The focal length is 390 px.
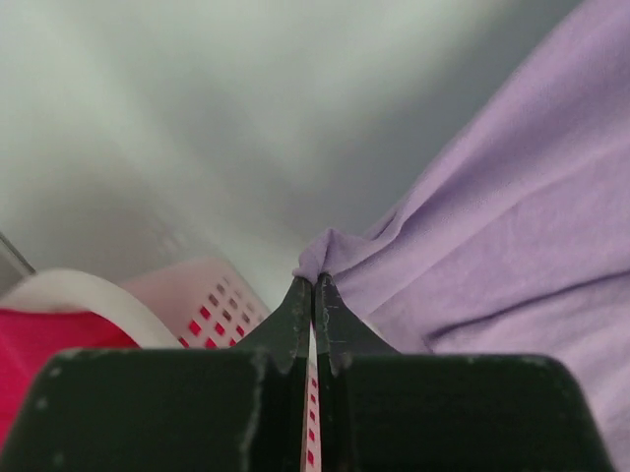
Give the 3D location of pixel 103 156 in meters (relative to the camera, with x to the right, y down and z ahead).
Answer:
(-0.127, -0.049, 0.226)

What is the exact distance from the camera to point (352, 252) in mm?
159

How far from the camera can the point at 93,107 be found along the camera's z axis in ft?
0.706

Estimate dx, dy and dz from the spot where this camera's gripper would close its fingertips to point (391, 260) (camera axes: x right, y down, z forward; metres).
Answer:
(0.037, -0.008, 0.036)

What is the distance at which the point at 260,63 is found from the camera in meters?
0.187

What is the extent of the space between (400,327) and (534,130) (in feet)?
0.418

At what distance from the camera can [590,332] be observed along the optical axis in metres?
0.202

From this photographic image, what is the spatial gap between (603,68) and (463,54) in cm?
5.5

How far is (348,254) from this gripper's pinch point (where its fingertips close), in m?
0.021

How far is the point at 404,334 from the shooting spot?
0.760ft

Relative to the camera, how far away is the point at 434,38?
168 mm

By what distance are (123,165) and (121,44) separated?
0.215ft

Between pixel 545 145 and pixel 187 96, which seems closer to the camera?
pixel 545 145

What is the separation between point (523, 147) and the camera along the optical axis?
0.562 ft

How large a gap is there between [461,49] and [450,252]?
0.098 m

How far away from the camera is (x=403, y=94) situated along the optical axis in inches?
7.06

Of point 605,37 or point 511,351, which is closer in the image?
point 605,37

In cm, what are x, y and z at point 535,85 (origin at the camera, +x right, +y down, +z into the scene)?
(9.0, -6.4, 15.8)

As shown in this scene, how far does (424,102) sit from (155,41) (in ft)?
0.454

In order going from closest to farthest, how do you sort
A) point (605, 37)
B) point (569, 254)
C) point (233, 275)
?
point (605, 37) < point (569, 254) < point (233, 275)

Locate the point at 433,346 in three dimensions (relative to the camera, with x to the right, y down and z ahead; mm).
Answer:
(68, 63, 226)

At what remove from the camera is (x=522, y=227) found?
19.3 centimetres

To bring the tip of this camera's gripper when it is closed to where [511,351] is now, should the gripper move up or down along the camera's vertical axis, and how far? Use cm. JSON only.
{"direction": "down", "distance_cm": 4.6}

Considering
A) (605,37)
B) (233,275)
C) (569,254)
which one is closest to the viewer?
(605,37)

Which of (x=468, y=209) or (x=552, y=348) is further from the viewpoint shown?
(x=552, y=348)

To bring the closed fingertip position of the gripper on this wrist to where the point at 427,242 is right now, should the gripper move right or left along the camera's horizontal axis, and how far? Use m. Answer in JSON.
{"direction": "right", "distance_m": 0.054}

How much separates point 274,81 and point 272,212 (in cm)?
7.0
